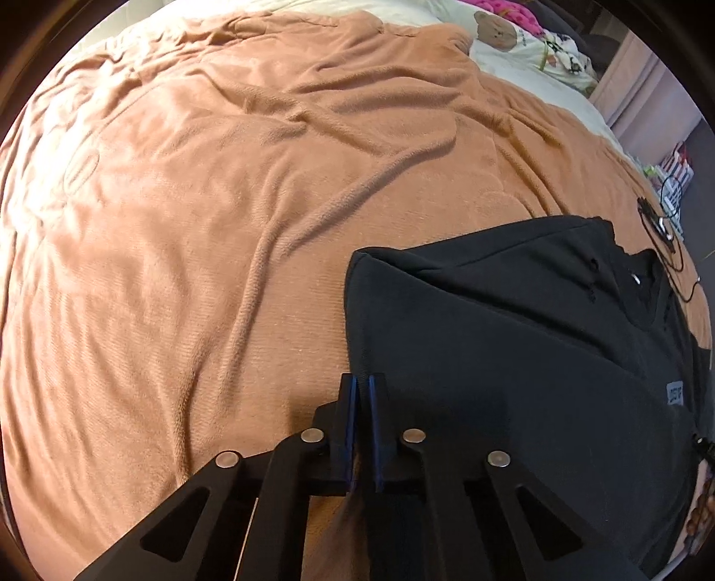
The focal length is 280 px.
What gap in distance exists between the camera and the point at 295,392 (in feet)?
0.368

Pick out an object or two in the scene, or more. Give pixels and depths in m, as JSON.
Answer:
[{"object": "black sweatshirt", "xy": [514, 358], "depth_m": 0.127}, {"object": "orange-brown blanket", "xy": [201, 224], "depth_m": 0.134}]

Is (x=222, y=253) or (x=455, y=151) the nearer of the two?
(x=222, y=253)

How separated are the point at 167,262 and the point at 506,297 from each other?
0.621 feet

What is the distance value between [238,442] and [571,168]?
32.9 cm

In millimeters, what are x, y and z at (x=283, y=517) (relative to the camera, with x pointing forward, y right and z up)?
(46, -16, -45)

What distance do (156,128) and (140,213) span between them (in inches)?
3.96

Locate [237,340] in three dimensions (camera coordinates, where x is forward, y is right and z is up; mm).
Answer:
(116, -55, -14)

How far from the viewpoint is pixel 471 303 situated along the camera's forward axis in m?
0.134

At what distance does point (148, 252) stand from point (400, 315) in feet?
0.476

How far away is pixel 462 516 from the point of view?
0.045 meters

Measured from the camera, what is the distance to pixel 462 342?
4.98 inches

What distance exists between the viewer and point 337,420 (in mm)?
82

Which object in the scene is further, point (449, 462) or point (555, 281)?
point (555, 281)

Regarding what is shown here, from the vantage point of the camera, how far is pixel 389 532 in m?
0.090

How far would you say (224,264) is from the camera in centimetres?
12.8

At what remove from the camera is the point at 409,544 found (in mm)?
88
